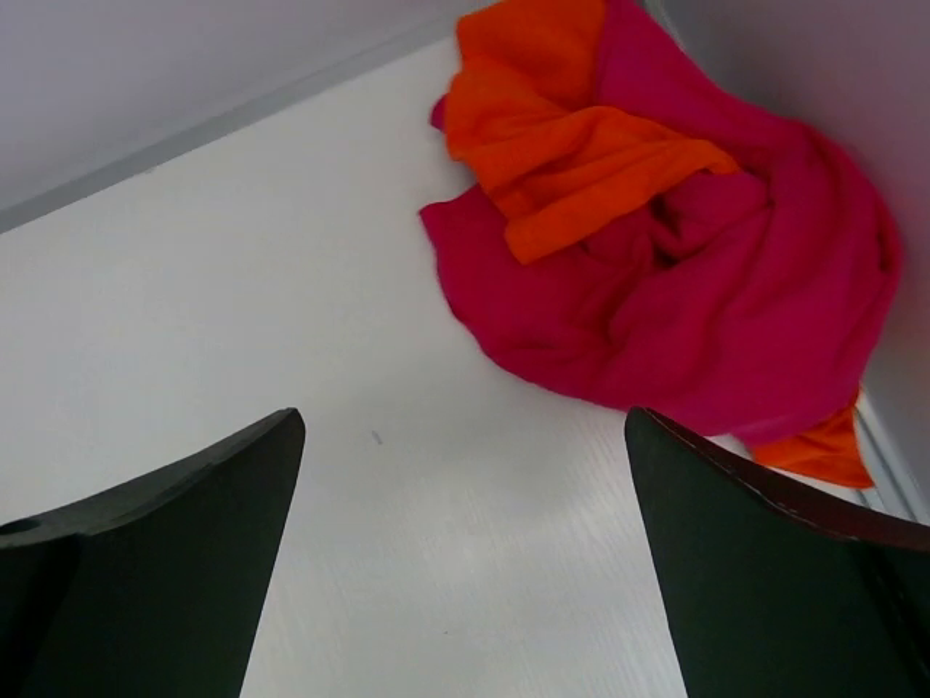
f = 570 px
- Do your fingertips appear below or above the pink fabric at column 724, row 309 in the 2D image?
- In the 2D image, the fingertips are below the pink fabric at column 724, row 309.
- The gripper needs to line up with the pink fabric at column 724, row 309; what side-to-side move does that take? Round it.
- Probably 15 centimetres to the right.
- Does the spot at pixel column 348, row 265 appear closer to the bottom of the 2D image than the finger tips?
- No.
